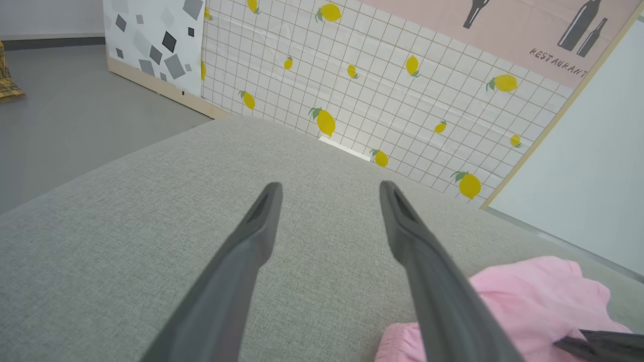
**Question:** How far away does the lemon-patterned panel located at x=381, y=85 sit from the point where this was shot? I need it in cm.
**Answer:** Approx. 83.3 cm.

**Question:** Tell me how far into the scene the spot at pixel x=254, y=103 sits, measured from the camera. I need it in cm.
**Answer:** Approx. 100.9 cm.

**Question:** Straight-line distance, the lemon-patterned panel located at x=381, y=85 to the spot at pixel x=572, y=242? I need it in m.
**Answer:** Approx. 1.116 m.

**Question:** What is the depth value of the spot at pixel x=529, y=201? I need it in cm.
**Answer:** Approx. 103.7 cm.

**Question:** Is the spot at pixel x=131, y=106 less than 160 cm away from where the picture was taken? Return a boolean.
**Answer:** True

